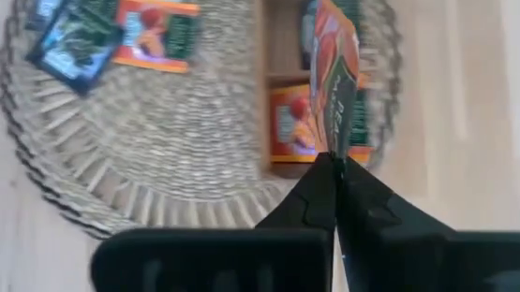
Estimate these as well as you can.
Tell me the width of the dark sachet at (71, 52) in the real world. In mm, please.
Around 63mm.
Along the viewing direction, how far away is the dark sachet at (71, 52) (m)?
Around 0.280m.
